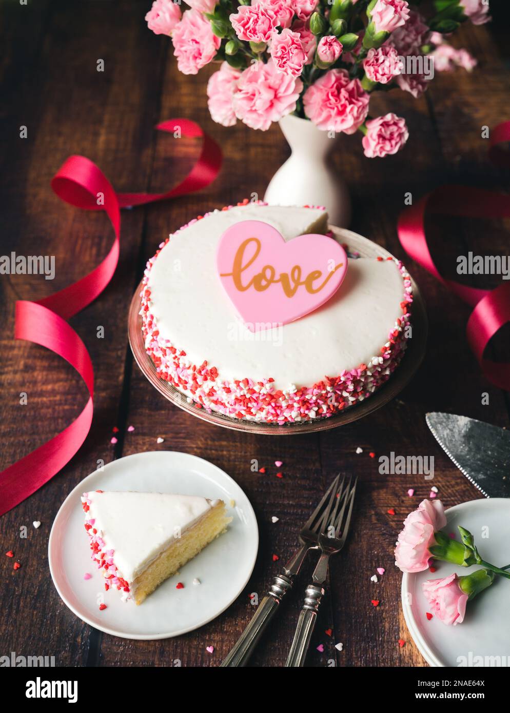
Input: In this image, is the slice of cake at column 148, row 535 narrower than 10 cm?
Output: yes
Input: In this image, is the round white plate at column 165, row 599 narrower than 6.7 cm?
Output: no
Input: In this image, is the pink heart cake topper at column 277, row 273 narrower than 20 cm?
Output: yes
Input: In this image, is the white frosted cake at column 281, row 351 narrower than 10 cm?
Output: no
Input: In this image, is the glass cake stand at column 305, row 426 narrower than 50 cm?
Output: yes
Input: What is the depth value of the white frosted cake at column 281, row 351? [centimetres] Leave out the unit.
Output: 81.9
